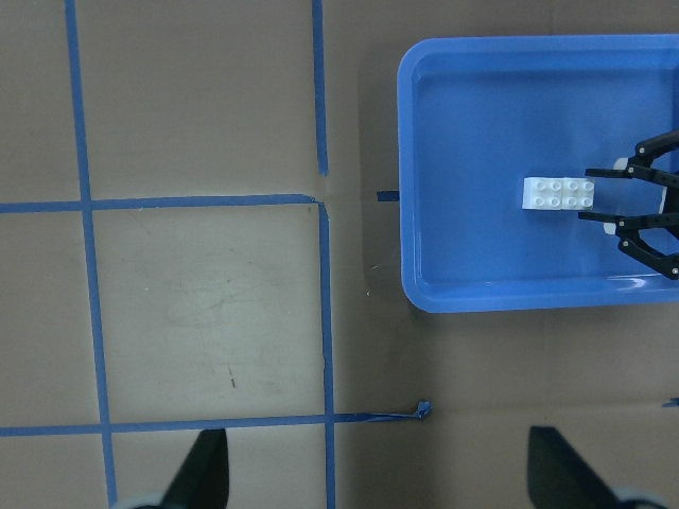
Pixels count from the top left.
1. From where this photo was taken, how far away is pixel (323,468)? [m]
0.54 m
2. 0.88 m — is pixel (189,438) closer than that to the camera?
yep
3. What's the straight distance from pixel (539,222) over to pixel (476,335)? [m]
0.14 m
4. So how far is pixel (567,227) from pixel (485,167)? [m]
0.11 m
